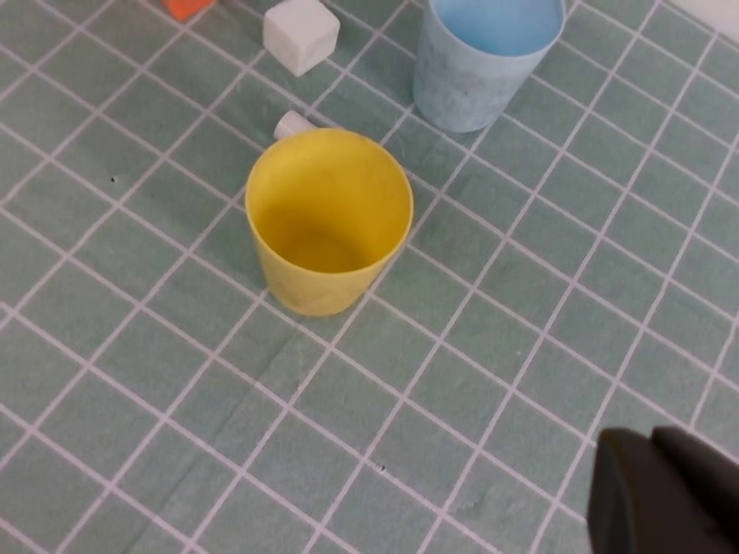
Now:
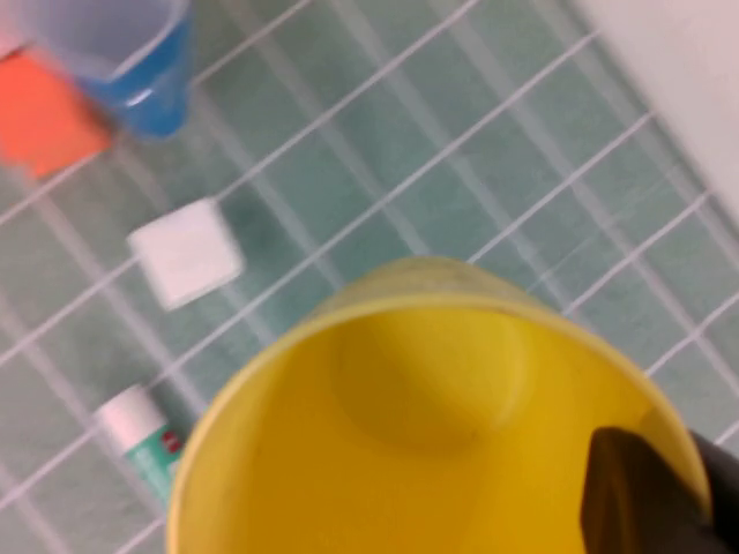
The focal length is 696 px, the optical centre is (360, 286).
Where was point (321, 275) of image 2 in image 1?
[387, 42]
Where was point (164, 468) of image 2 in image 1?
hidden
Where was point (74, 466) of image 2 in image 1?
hidden
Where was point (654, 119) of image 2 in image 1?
out of view
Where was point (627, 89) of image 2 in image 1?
out of view
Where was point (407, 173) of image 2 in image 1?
out of view
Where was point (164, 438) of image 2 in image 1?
hidden
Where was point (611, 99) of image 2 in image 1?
out of view
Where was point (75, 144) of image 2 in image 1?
out of view
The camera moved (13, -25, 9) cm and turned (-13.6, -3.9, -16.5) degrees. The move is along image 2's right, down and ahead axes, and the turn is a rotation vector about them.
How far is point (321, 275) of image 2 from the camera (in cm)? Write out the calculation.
Match in image 1: (387, 42)
Lens distortion: small
Corrected for the turn = (387, 42) rotated by (13.6, 3.9, 16.5) degrees = (544, -137)
Disparity in y = -137 - 275 = -412 px
Pixels from centre = -137 - 286 = -423 px
Depth = (focal length × move down - pixels from centre × move ahead) / disparity = (696 × (-25) - (-423) × 9) / (-412) = (-17400 - (-3807)) / (-412) = -13593 / (-412) = 33.0 cm
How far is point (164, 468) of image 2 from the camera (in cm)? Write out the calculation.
Match in image 1: hidden, so can't triangulate
Estimated depth ≈ 29.6 cm
